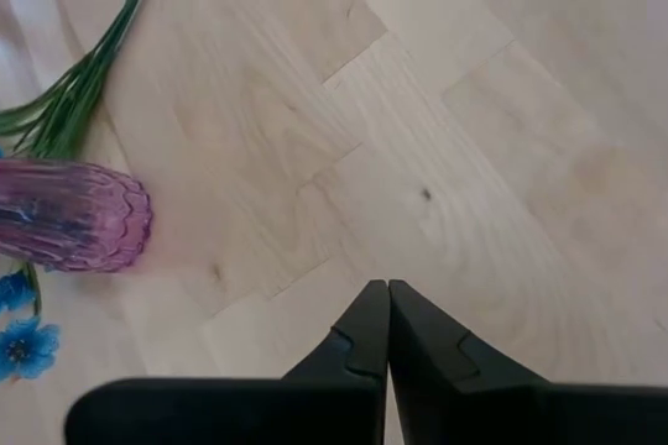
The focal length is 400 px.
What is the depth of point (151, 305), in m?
0.25
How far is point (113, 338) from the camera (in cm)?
25.8
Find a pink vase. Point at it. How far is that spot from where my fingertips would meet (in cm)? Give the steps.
Where the fingertips would meet: at (390, 292), depth: about 10.9 cm
Pink vase: at (55, 211), depth: about 21.8 cm
Forward = object depth - fingertip depth = 21.8 - 10.9 = 10.9 cm
Right of the fingertips: about -17.3 cm
Down from the fingertips: about -2.6 cm
Total distance = sqrt(forward^2 + right^2 + down^2) = sqrt(10.9^2 + (-17.3)^2 + (-2.6)^2) = 20.6 cm
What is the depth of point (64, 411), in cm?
26.2
